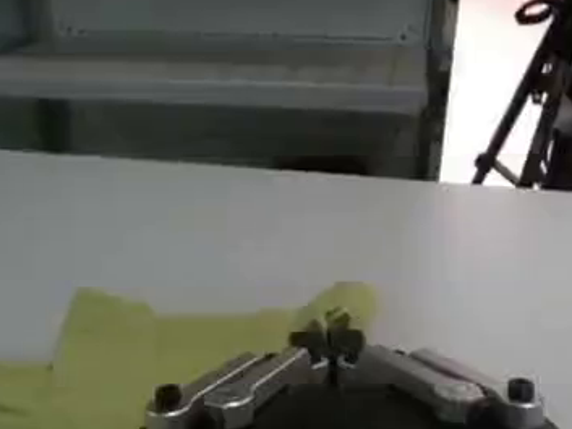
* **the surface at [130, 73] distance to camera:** 38 inches.
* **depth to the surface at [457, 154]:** 48 inches.
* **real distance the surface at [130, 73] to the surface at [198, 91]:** 6 inches.
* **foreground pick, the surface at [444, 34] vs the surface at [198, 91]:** The surface at [444, 34].
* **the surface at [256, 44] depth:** 44 inches.
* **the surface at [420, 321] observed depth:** 10 inches.
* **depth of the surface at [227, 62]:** 40 inches.
